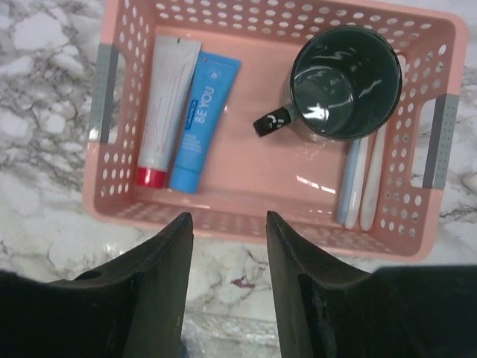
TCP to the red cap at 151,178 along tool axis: 11 cm
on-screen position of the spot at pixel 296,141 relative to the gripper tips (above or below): Above
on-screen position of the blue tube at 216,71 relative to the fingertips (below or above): Above
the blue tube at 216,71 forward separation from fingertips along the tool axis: 20 cm
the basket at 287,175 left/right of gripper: Right
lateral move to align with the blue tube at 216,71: 2 cm left
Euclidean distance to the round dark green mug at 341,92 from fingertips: 22 cm
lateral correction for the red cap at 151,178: Left
